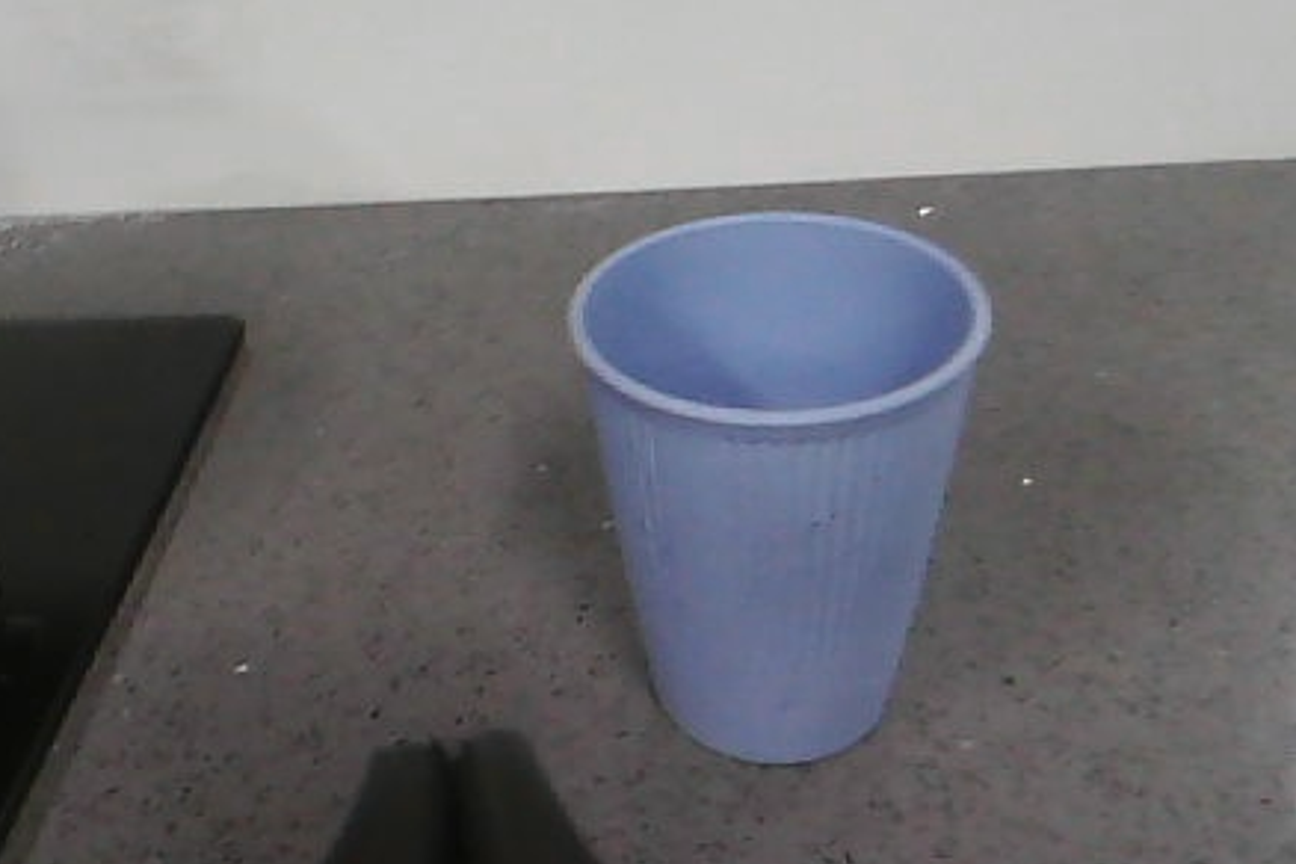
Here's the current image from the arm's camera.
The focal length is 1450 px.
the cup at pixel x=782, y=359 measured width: 2.7 inches
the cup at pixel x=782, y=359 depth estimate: 12.8 inches
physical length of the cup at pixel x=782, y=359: 4.6 inches
